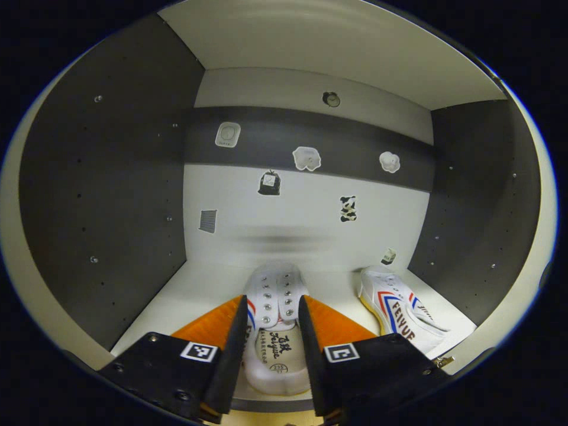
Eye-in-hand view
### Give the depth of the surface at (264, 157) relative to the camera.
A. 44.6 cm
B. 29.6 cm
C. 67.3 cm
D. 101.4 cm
B

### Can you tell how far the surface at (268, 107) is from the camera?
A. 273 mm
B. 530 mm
A

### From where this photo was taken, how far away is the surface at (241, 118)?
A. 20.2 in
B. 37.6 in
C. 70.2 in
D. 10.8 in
D

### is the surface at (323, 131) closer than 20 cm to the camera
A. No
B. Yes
A

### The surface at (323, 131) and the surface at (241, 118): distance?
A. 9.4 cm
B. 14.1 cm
B

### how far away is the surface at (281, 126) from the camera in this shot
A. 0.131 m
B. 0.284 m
B

